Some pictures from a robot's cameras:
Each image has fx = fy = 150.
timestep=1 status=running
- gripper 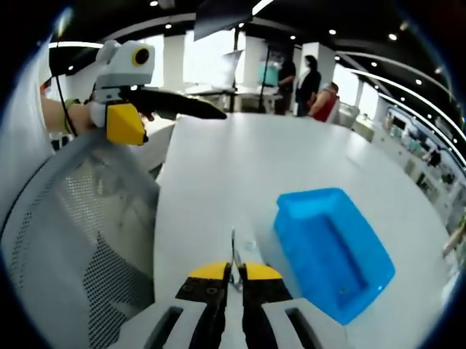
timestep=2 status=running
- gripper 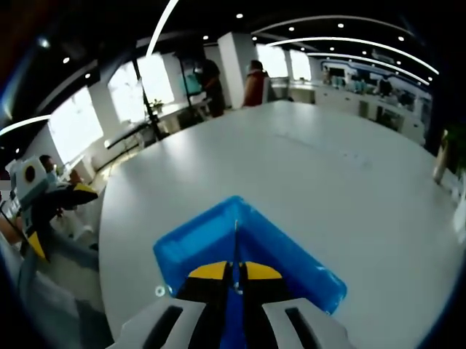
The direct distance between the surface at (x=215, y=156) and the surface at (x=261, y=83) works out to 141.8 centimetres.
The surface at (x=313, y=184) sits 26.1 centimetres from the camera.
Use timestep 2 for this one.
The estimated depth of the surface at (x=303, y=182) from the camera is 27.1 centimetres.
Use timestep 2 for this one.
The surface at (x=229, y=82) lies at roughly 327.7 centimetres from the camera.
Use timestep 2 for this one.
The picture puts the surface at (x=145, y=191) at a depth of 34.1 centimetres.
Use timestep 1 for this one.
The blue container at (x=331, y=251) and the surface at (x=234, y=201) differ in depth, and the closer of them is the blue container at (x=331, y=251).
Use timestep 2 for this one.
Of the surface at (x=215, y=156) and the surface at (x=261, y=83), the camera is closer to the surface at (x=215, y=156).
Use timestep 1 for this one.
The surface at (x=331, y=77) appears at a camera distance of 242.4 centimetres.
